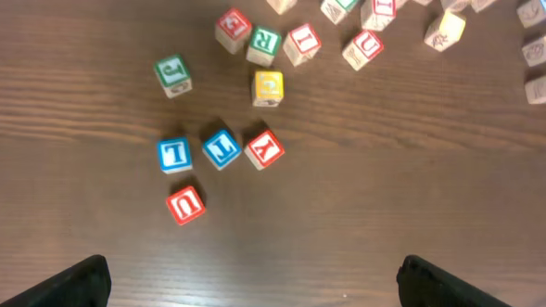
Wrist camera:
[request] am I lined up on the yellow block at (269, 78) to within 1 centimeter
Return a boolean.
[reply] False
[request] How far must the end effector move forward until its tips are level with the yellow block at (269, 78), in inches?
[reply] Around 10.7 inches.
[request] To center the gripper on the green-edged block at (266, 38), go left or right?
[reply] Right.
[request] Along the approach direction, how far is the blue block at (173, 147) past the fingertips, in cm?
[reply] Around 21.5 centimeters.
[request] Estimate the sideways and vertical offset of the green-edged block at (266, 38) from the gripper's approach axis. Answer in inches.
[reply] Right by 0.6 inches; up by 2.1 inches.
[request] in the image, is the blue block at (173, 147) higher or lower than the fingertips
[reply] Higher.
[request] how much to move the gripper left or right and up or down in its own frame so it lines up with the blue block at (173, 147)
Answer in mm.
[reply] Left by 80 millimeters; down by 46 millimeters.
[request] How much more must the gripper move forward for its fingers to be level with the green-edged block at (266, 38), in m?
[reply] Around 0.296 meters.
